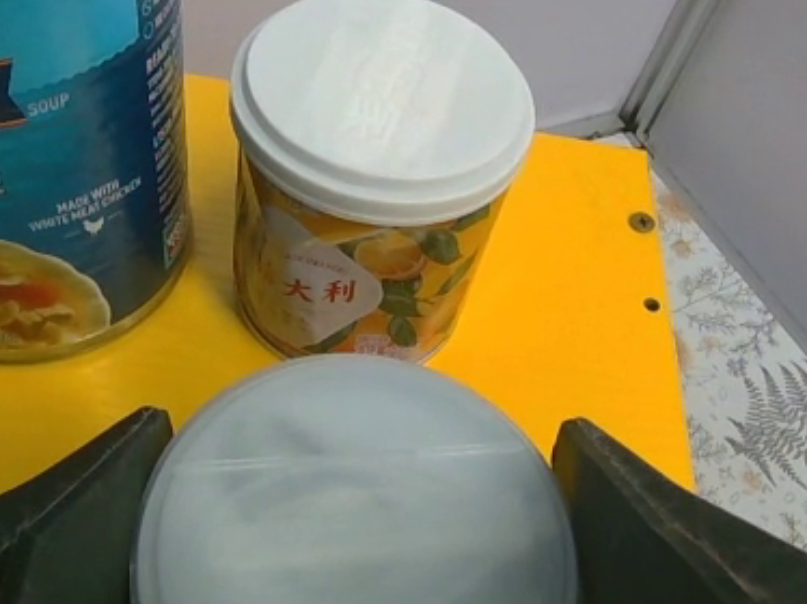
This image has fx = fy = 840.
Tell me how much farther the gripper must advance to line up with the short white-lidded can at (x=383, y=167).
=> 4.9 centimetres.
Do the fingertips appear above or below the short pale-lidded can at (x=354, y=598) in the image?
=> Above.
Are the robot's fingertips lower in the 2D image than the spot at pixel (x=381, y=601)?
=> No.
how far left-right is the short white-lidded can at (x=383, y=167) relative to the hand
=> Right 0.5 centimetres.
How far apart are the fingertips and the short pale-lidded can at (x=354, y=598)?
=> 3.8 centimetres.
